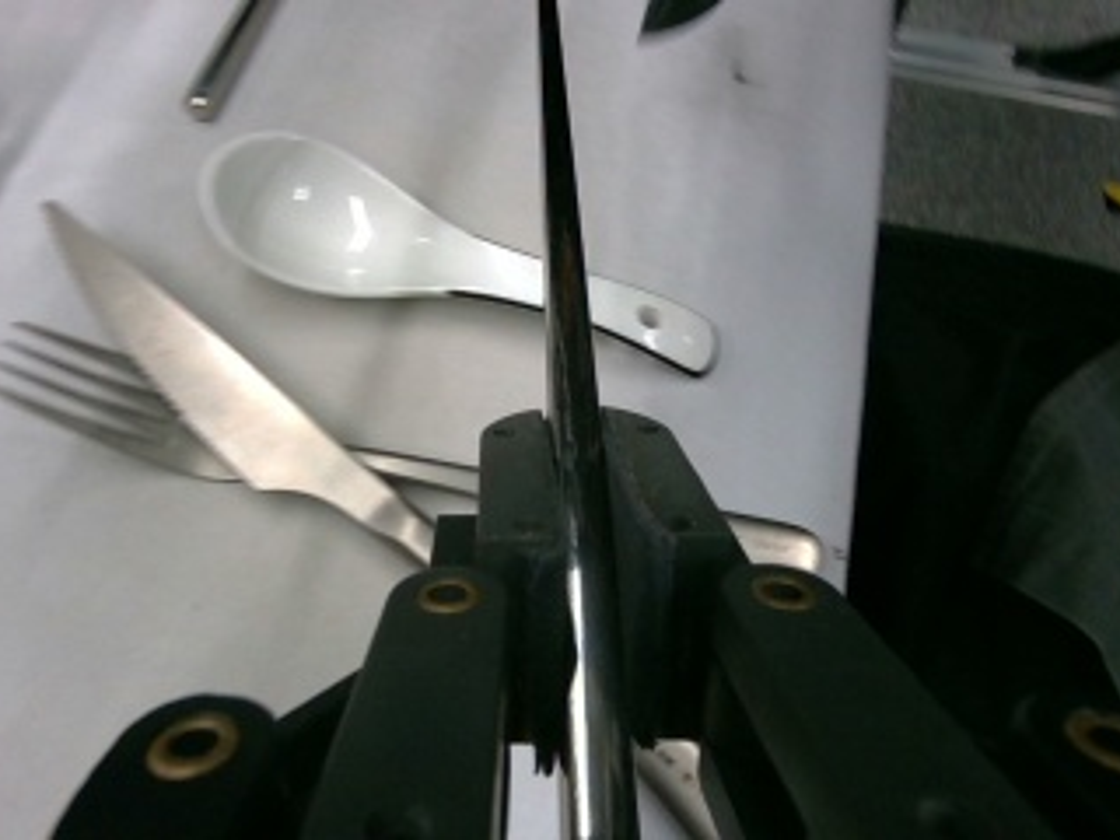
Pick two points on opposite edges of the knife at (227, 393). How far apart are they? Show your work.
True span ≈ 1.9 cm
Edge pixels: (197, 429), (250, 368)
Span in pixels = sqrt((250 - 197)^2 + (429 - 368)^2) = 81 px
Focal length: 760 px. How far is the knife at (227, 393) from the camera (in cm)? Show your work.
Distance from the camera = focal length * true span / span in pixels = 760 * 1.9 / 81 = 17.8 cm
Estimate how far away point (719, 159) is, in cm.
22.1
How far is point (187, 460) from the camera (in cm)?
18.4
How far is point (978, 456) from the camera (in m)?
0.257
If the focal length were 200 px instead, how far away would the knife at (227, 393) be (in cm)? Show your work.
Distance from the camera = focal length * true span / span in pixels = 200 * 1.9 / 81 = 4.7 cm
